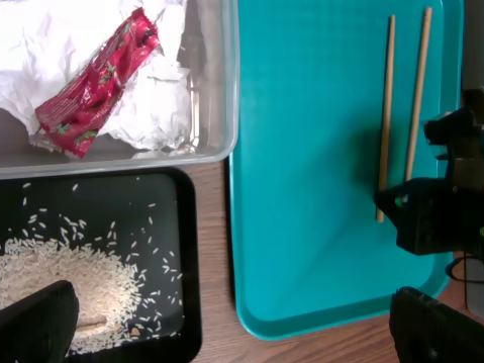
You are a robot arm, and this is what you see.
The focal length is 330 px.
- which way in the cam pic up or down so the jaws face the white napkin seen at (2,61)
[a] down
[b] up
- [b] up
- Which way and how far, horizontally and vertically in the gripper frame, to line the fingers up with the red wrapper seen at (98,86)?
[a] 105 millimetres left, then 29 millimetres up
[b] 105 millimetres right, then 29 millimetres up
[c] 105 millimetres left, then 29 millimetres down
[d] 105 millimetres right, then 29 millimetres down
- [a] 105 millimetres left, then 29 millimetres up
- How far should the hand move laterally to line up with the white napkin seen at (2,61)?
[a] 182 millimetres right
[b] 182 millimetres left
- [b] 182 millimetres left
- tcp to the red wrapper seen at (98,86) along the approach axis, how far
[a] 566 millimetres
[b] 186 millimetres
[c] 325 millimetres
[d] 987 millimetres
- [b] 186 millimetres
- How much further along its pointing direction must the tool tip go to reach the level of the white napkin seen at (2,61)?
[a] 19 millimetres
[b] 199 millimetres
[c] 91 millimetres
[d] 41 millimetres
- [b] 199 millimetres
